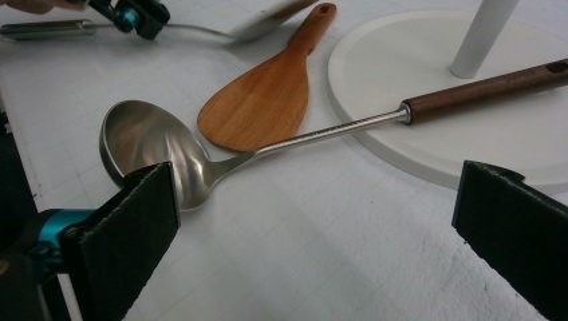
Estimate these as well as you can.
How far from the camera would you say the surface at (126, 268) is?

Measured from the camera, the surface at (126, 268) is 65 mm away.

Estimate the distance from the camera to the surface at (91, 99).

The depth at the surface at (91, 99) is 246 mm.

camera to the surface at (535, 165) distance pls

The distance from the camera to the surface at (535, 165) is 166 mm.

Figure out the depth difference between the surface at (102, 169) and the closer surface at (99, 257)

Subtracting the depth of the surface at (99, 257) from that of the surface at (102, 169) gives 141 mm.

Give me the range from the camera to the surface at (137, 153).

The picture puts the surface at (137, 153) at a depth of 157 mm.

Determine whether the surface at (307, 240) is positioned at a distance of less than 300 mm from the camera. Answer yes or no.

yes

